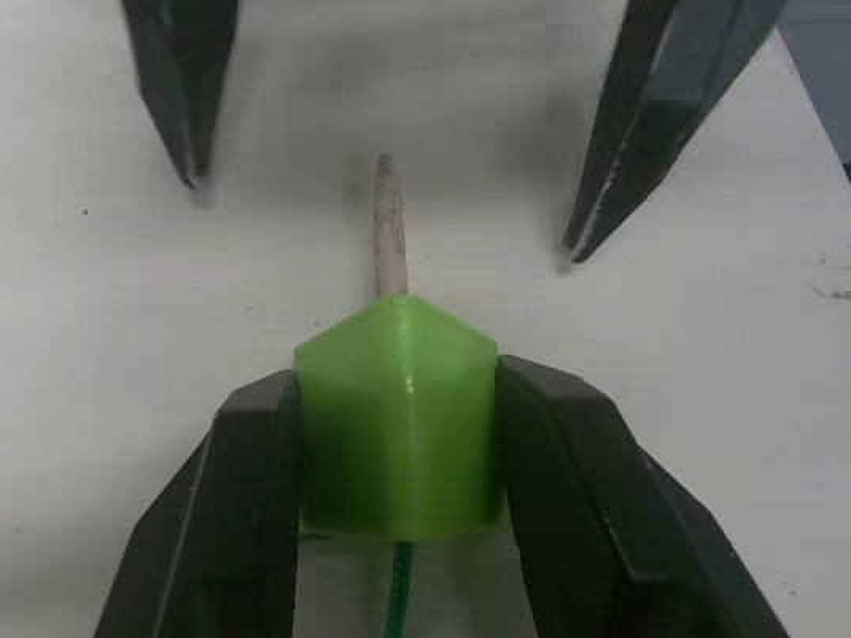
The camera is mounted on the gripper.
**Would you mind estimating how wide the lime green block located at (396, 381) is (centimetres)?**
~2.7 cm

